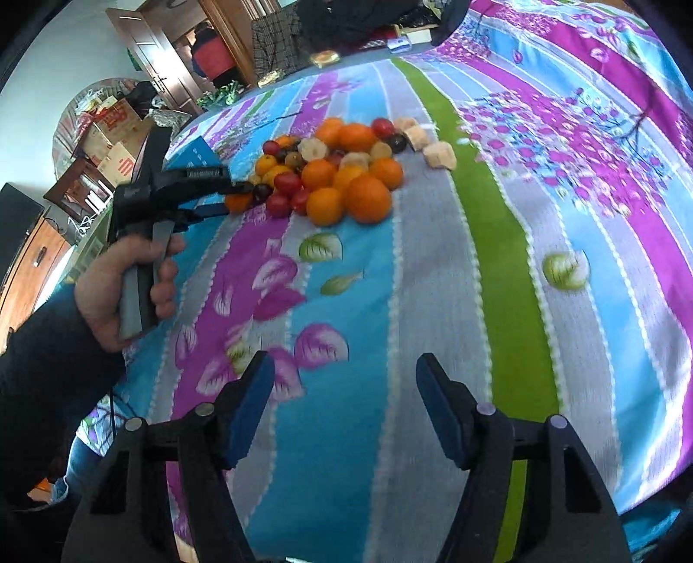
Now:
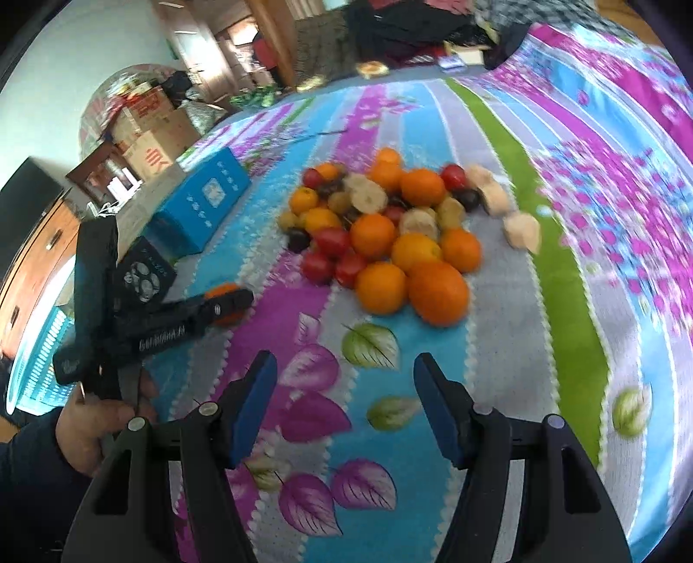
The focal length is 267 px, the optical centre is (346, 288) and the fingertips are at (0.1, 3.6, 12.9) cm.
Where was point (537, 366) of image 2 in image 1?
[454, 237]
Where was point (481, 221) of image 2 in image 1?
[408, 156]
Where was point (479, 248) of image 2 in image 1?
[401, 168]
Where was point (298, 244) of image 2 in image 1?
[263, 195]
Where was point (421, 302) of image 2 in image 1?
[355, 209]
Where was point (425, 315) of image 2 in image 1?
[359, 218]
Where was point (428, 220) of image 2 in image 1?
[360, 157]
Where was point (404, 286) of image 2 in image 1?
[341, 200]
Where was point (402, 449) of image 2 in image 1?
[347, 307]
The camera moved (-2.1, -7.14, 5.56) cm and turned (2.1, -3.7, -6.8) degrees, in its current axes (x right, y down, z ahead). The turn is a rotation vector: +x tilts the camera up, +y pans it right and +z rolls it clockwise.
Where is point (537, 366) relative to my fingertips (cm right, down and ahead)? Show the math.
Match in image 1: (454, 237)
Lens distortion: too large to triangulate
Estimated depth ≈ 13.4 cm
Right of the camera ≈ 12.3 cm
Down from the camera ≈ 5.0 cm
From the fingertips = (right, down, depth) − fingertips = (12.3, 5.0, 13.4) − (0.1, 3.6, 12.9) = (12.2, 1.4, 0.5) cm
Between the fingers? no
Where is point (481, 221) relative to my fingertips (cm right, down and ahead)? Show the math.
Match in image 1: (408, 156)
Lens distortion: too large to triangulate
Estimated depth ≈ 22.5 cm
Right of the camera ≈ 12.8 cm
Down from the camera ≈ -6.3 cm
From the fingertips = (right, down, depth) − fingertips = (12.8, -6.3, 22.5) − (0.1, 3.6, 12.9) = (12.7, -9.9, 9.6) cm
Between the fingers? no
